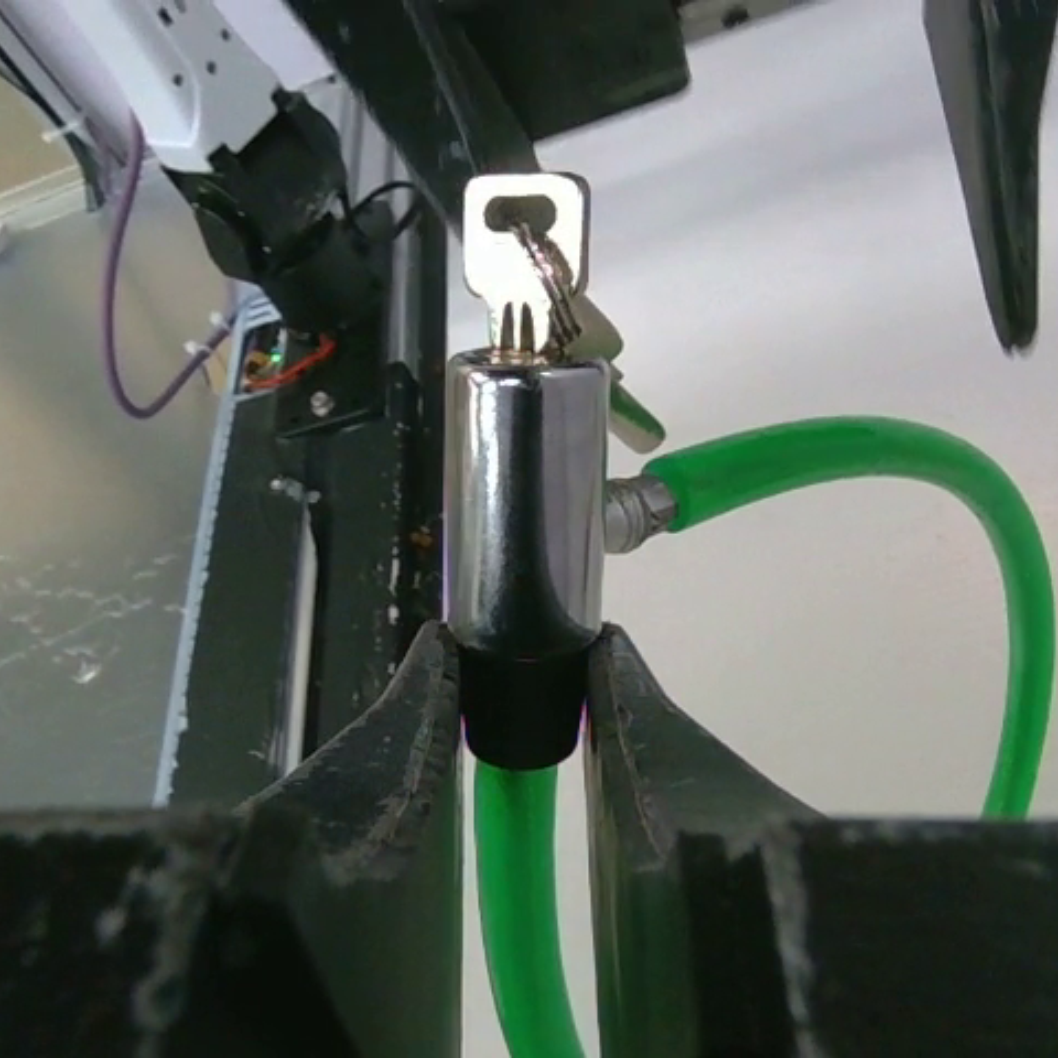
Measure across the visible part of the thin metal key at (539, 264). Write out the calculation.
Actual span ≈ 1.7 cm
Endpoints: (466, 264), (587, 264)
Span in the image = 587 - 466 = 121 px
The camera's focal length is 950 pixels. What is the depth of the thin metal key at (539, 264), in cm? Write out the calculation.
Distance from the camera = focal length * actual span / span in the image = 950 * 1.7 / 121 = 13.3 cm
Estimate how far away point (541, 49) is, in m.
0.198
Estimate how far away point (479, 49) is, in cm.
19.5
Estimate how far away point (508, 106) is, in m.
0.197
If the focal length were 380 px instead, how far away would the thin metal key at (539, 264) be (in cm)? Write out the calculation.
Distance from the camera = focal length * actual span / span in the image = 380 * 1.7 / 121 = 5.3 cm
